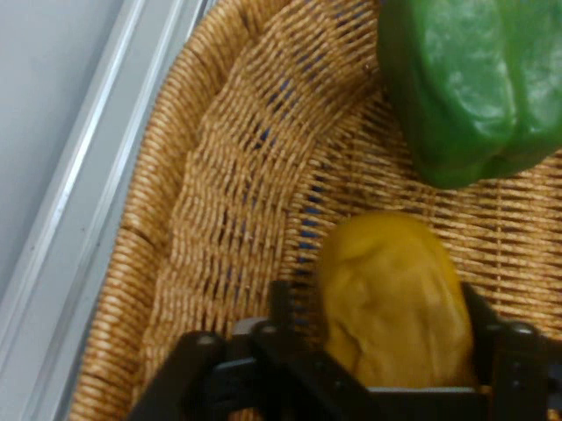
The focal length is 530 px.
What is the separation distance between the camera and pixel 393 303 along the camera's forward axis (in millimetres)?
159

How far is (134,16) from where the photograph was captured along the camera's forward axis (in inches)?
13.24

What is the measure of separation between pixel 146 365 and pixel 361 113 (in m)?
0.145

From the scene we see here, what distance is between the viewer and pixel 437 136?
187mm

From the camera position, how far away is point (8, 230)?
11.60 inches

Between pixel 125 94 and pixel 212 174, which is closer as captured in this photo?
pixel 212 174

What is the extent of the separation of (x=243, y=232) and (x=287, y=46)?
0.266 ft

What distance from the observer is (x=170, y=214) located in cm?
18.7

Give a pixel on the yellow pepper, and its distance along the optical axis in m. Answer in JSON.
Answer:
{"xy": [394, 297], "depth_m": 0.159}

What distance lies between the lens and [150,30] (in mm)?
331

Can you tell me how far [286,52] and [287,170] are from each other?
1.98 inches

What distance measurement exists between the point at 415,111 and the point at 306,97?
62 mm

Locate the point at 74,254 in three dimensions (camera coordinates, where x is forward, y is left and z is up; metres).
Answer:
(0.286, 0.111, -0.024)

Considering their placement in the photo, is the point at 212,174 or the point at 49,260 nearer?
the point at 212,174

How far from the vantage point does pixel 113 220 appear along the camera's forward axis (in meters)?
0.291

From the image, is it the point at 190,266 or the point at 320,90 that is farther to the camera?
the point at 320,90

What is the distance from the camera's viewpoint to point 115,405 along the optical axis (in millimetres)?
157

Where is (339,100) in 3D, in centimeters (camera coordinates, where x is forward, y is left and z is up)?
(24.5, -2.7, 5.1)
